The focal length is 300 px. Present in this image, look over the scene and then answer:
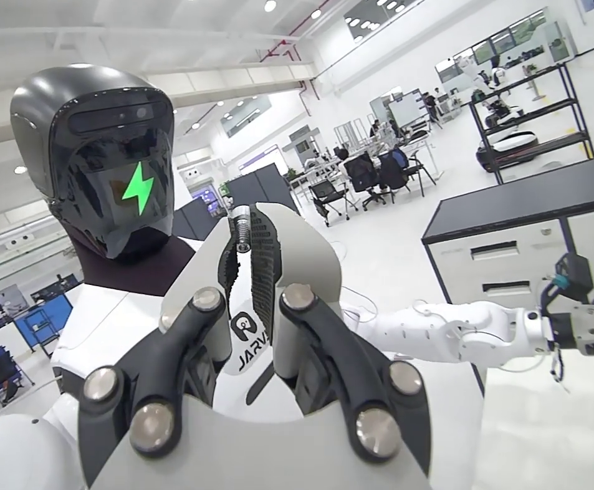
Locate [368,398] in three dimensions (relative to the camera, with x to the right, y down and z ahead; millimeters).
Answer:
(14, 32, 66)

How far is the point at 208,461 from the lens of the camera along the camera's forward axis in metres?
0.054

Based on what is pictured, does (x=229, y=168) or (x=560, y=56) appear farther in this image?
(x=229, y=168)

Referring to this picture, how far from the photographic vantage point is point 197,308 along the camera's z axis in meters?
0.082

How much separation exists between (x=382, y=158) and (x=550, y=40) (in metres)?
3.262

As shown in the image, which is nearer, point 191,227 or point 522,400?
point 522,400

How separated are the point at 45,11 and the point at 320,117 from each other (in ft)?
15.026

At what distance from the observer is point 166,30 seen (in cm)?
405.5

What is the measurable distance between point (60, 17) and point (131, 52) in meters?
1.179

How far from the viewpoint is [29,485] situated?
236 millimetres

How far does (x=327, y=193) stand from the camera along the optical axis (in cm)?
377.8

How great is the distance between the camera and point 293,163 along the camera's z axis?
5.529m

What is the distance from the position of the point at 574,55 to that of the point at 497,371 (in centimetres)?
508.8

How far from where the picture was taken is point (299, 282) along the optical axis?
9.8 centimetres

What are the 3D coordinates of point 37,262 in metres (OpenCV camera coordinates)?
(-4.237, 0.292, 4.398)

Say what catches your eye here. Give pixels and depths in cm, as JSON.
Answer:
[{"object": "small threaded bolt", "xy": [240, 229], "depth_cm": 12.4}]

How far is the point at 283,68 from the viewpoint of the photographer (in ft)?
19.152

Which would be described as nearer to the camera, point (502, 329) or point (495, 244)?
point (502, 329)
